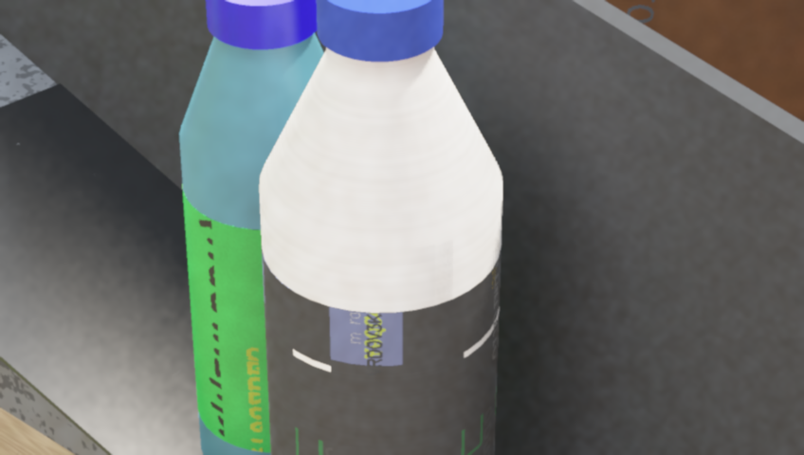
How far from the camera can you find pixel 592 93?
21.43 inches

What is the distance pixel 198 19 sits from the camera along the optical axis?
71.4cm

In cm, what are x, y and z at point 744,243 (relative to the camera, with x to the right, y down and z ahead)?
(8.1, 0.4, 51.4)

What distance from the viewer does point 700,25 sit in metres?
0.76

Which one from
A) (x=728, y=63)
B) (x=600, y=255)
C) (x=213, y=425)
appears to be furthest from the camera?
(x=728, y=63)

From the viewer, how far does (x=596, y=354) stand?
58.3 centimetres

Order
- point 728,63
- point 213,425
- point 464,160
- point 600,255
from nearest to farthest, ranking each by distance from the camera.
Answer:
point 464,160, point 600,255, point 213,425, point 728,63

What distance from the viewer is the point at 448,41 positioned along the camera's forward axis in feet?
1.94

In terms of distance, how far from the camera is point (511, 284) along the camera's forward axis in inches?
23.92

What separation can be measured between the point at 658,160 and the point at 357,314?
8.2cm

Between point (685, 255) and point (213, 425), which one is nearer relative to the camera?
point (685, 255)

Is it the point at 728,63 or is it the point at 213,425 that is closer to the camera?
the point at 213,425

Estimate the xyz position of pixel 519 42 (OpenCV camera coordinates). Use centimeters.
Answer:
(3.0, -4.8, 56.4)

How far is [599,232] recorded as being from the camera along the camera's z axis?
56.3 cm

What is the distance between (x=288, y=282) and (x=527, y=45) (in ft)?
0.29

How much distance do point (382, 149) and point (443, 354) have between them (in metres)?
0.06

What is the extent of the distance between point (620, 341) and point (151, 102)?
0.26 metres

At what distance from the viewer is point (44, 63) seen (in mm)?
838

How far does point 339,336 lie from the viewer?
21.08 inches

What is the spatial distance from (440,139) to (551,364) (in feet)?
0.35

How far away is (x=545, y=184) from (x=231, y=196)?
8.4 centimetres

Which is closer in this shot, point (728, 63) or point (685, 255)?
point (685, 255)

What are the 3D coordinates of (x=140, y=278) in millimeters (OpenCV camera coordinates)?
(-87, 17, 728)
